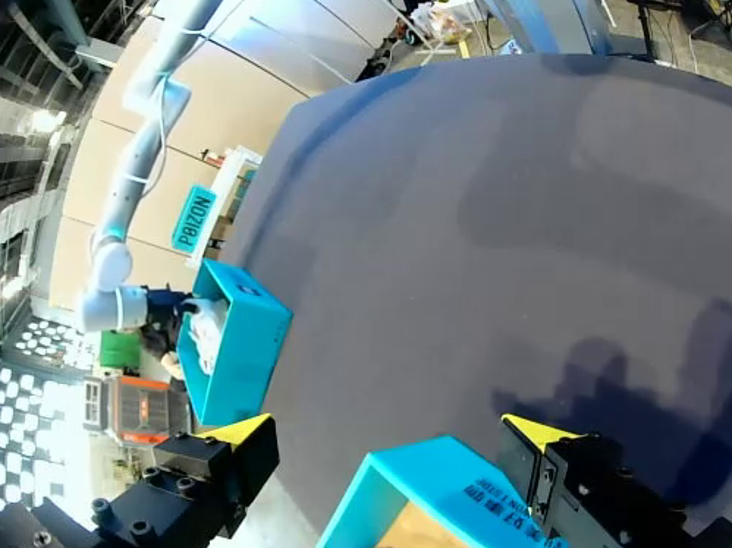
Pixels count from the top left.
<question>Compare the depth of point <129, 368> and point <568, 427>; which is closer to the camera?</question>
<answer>point <568, 427></answer>
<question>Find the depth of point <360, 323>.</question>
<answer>0.494 m</answer>
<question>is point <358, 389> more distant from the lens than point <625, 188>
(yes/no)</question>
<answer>yes</answer>
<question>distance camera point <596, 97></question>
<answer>0.305 m</answer>
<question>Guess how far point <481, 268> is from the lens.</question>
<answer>0.375 m</answer>
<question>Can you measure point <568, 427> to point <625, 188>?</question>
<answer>0.284 m</answer>
